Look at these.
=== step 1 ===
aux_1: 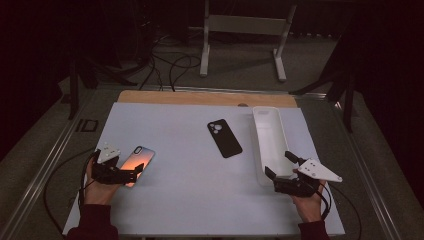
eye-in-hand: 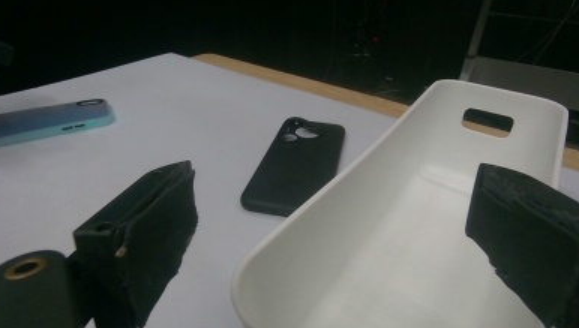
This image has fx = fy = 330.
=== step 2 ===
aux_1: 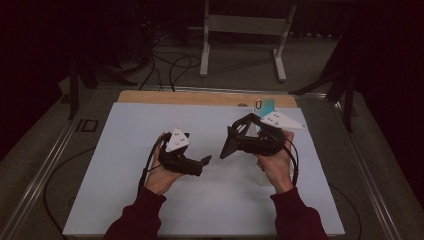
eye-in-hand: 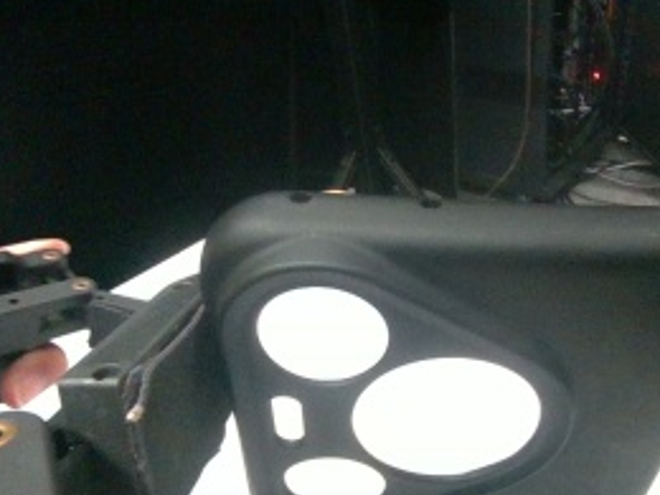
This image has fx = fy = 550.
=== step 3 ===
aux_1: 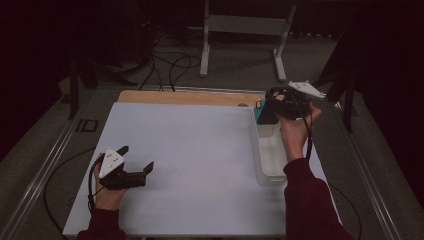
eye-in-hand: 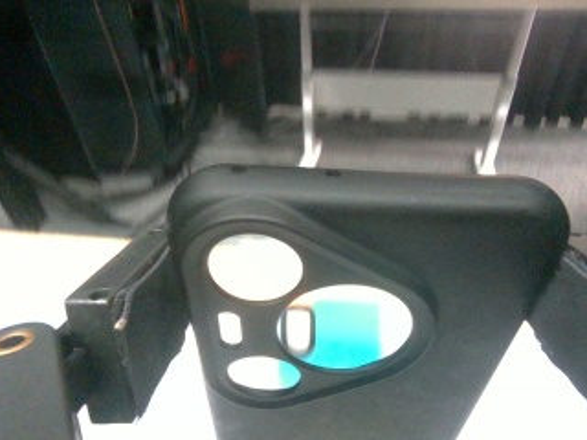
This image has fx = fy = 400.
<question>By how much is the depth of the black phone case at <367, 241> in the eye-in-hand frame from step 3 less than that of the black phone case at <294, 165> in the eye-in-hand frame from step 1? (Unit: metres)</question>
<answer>0.251 m.</answer>
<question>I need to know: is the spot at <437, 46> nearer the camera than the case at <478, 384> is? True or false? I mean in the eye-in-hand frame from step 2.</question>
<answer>False.</answer>
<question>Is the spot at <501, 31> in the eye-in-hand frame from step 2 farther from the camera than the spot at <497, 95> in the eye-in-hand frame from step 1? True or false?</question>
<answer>True.</answer>
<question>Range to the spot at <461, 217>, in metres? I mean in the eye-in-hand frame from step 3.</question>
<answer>~0.071 m.</answer>
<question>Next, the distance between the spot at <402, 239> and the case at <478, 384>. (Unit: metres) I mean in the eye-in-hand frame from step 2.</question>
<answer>~0.024 m.</answer>
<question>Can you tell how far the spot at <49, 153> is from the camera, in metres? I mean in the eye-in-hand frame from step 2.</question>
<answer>~1.059 m.</answer>
